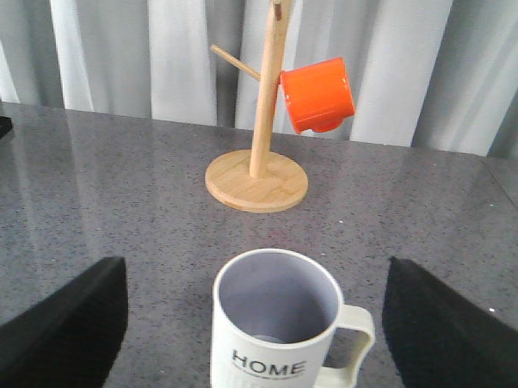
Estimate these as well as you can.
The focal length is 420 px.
the depth move for the wooden mug tree to reach the cup, relative to the camera, is closer
Gripper direction (vertical, image) to get away from the orange mug: down.
Considering only the image's vertical axis, the way the orange mug lies from the cup is up.
Going from the wooden mug tree at (x=257, y=179) to the orange mug at (x=317, y=89) in camera left/right, up/down and forward/back terms: 0.062 metres right, 0.093 metres up and 0.085 metres back.
The gripper lines up with the cup by moving to the right.
